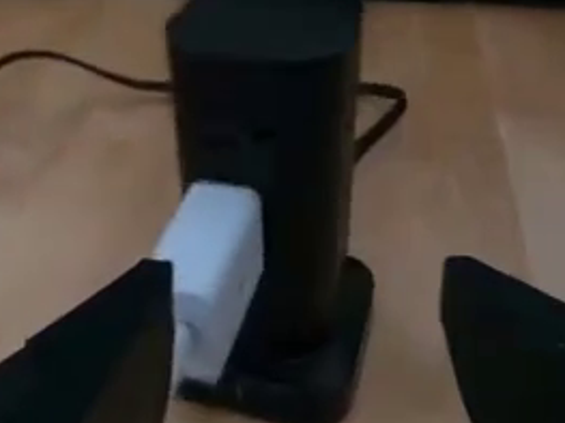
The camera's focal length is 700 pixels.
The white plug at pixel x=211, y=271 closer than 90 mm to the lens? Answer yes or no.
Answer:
no
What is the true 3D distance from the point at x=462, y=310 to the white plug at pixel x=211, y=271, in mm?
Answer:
~102 mm
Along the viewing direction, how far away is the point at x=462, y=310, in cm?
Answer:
~9.9 cm
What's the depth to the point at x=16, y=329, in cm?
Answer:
~30.7 cm
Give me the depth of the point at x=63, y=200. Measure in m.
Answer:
~0.380 m
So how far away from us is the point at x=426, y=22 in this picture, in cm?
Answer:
~56.2 cm
